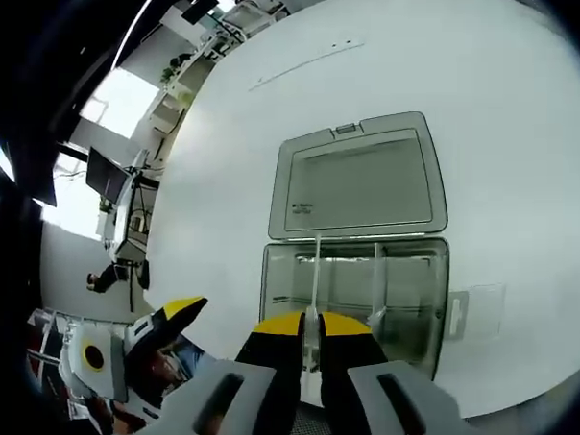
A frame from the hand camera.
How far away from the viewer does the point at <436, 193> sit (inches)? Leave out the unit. 5.0
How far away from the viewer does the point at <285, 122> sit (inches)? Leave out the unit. 12.1
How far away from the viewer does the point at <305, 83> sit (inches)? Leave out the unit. 12.3
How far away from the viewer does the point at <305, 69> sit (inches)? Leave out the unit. 12.9
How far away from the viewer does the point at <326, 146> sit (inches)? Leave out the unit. 8.3
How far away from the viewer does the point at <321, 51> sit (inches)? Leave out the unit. 12.8
